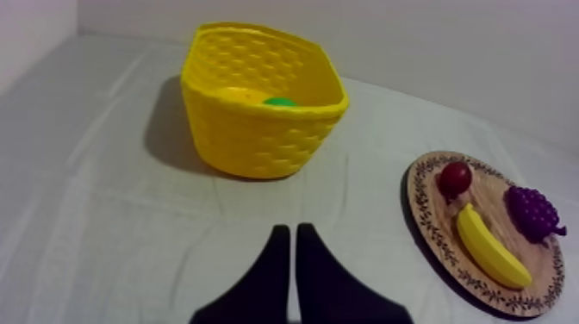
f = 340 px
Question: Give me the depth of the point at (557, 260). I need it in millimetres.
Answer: I'd estimate 404 mm.

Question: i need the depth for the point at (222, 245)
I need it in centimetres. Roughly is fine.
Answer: It's 32 cm away.

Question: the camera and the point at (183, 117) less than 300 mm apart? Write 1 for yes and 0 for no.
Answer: 0

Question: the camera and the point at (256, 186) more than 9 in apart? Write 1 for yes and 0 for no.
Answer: 1

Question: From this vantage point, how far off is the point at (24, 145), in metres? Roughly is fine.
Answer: 0.34 m or so.

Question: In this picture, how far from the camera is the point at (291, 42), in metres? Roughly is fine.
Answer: The depth is 0.50 m.

